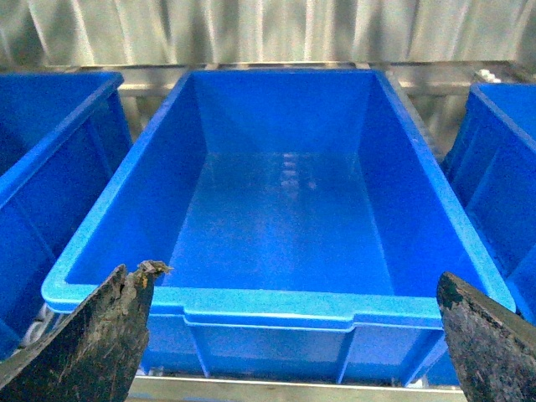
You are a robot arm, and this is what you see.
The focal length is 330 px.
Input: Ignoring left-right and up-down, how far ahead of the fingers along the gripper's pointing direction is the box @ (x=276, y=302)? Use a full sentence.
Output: Looking down the gripper's axis, the fingertips are behind the box @ (x=276, y=302) by 97 millimeters.
